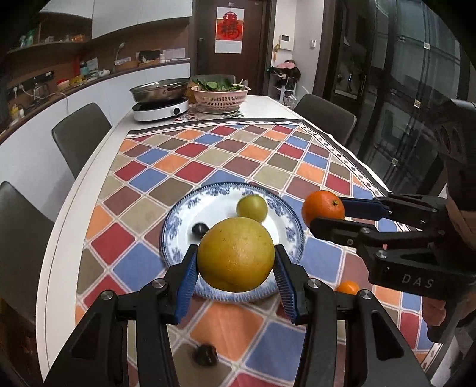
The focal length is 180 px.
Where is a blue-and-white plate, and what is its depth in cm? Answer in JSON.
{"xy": [181, 214], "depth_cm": 28.9}
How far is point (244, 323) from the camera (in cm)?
18.5
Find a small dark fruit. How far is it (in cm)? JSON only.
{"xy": [199, 229], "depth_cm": 25.6}
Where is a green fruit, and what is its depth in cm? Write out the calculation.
Pixel: (252, 207)
Edge pixels: (237, 202), (267, 211)
Size in the image = √((267 - 237)² + (211 - 202)²) = 31 px
Real size ≈ 4.7 cm
Distance from the camera = focal length × real size / size in the image = 180 × 4.7 / 31 = 27.3 cm
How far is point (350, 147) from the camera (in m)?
1.426
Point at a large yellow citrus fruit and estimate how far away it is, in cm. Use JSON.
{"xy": [236, 257], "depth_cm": 9.7}
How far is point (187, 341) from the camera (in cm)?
16.3
